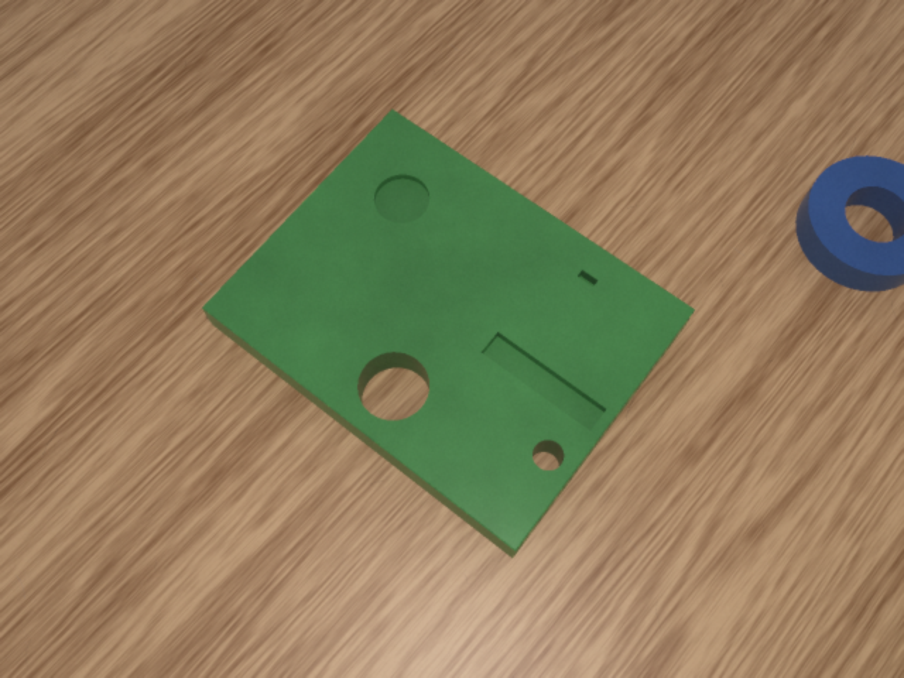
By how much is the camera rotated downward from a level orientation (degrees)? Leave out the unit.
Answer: 68
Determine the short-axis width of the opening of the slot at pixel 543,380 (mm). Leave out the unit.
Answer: 13
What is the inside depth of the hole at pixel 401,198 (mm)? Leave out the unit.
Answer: 4
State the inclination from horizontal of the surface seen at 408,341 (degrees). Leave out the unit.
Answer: 0
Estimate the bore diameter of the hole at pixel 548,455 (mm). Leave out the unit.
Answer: 14
